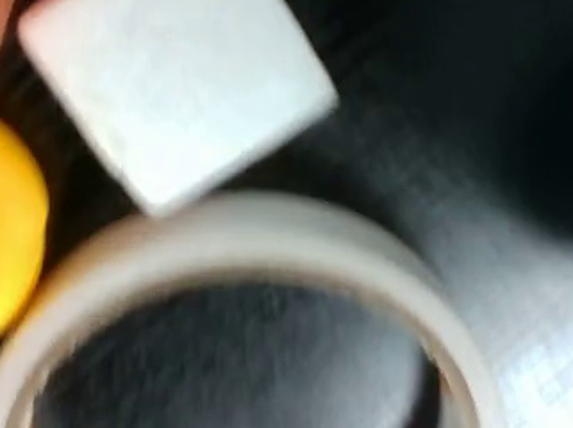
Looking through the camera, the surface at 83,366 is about 8.1 inches away.
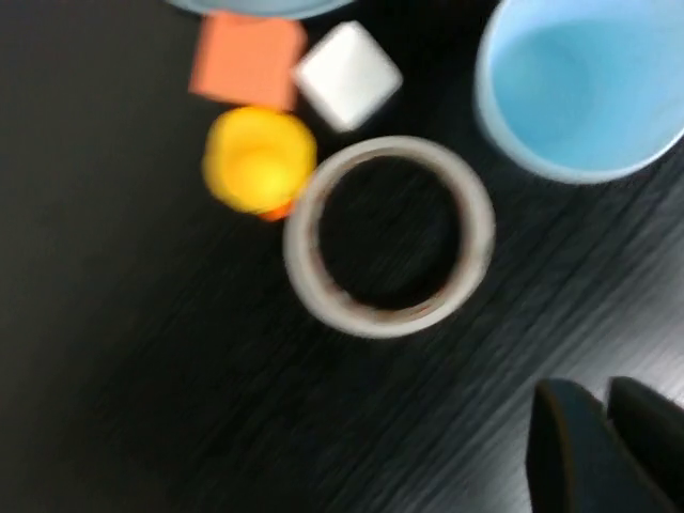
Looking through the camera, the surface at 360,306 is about 12.6 inches away.
